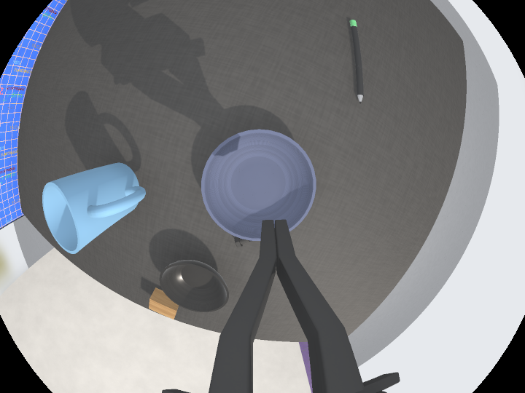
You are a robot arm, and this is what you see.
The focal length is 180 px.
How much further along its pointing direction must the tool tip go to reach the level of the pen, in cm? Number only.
12.3

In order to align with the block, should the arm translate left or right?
left

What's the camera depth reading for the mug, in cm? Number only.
9.5

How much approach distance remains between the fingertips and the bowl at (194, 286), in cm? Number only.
2.2

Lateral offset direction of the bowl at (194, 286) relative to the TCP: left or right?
left

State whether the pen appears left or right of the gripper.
right

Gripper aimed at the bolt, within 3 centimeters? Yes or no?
No.

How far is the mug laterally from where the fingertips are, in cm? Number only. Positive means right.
-15.2

